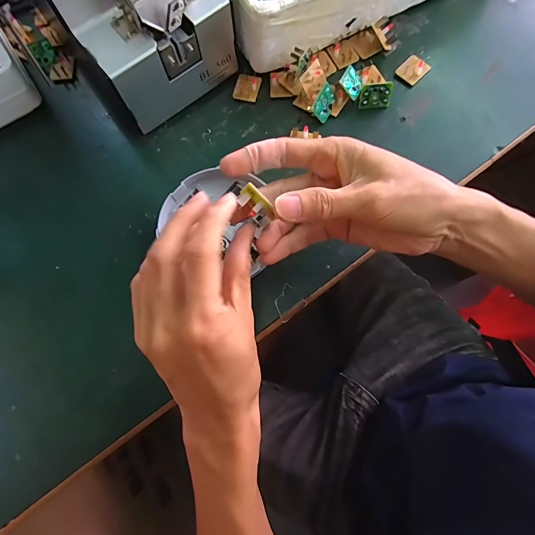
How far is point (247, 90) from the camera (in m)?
0.357
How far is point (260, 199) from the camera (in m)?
0.213
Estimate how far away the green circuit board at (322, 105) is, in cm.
33.9
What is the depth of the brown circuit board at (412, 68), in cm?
35.7
